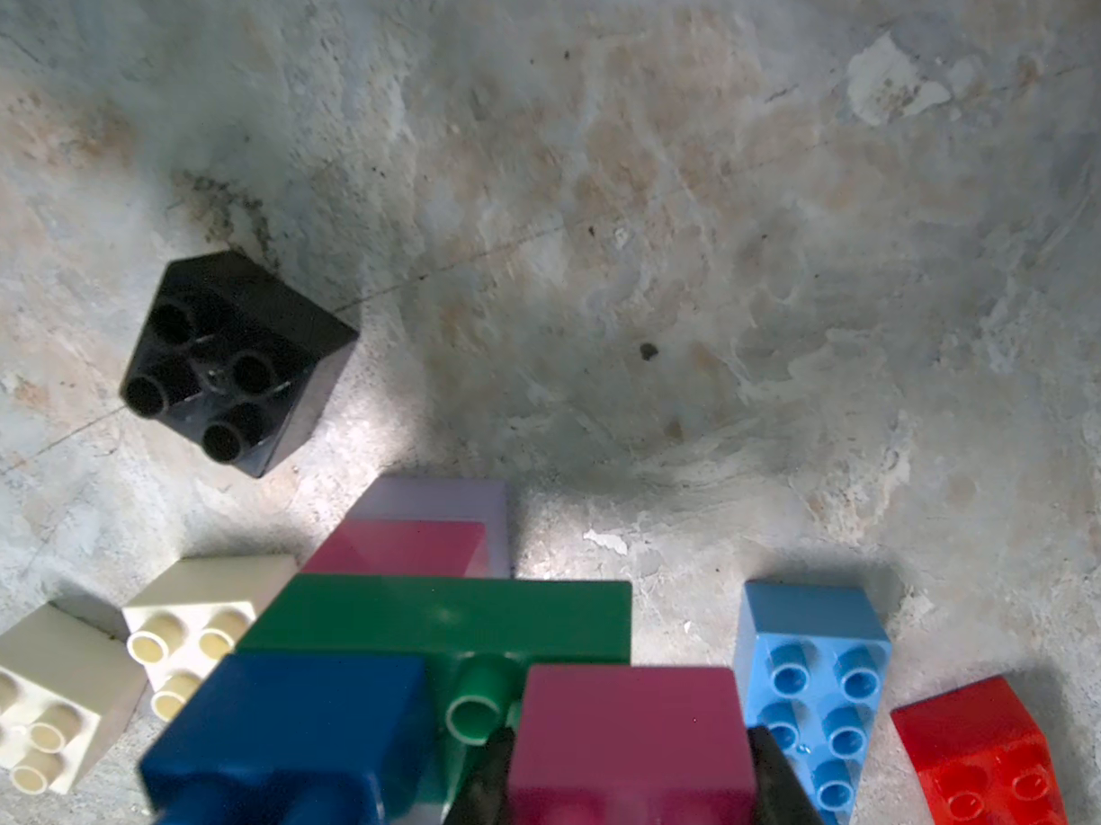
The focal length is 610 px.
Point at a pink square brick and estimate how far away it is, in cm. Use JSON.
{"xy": [631, 774], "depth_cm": 7.4}
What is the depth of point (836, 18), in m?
0.114
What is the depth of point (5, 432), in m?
0.145
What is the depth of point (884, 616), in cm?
15.8
